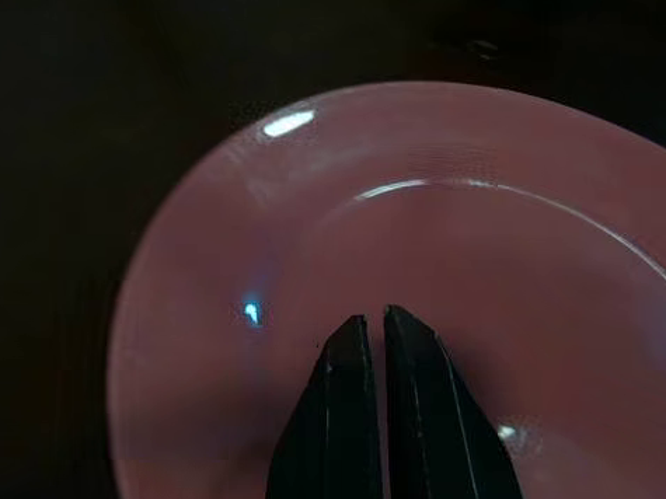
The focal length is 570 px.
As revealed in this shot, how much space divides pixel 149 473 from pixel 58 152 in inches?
4.84

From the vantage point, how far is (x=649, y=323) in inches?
6.27

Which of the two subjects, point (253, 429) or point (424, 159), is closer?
point (253, 429)

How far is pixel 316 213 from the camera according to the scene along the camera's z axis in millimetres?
168

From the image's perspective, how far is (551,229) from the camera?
0.576 ft

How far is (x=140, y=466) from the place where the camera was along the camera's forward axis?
106mm

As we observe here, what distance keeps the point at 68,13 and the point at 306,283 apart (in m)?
0.166

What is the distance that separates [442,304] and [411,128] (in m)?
0.058

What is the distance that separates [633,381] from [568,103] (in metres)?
0.130

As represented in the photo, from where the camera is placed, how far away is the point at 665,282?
0.167 metres

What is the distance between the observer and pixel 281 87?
0.217m

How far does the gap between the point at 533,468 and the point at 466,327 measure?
39mm

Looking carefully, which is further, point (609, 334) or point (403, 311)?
point (609, 334)

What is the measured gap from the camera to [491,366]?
147 millimetres

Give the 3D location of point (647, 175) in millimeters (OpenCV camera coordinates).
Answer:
(97, -23, 178)

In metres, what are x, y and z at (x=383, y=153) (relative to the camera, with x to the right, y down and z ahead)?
(0.016, -0.030, 0.178)

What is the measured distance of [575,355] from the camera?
15.1 centimetres

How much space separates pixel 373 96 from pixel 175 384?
0.341ft

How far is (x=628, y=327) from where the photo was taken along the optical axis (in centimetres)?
15.8

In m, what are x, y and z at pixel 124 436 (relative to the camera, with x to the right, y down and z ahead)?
(-0.040, 0.036, 0.107)
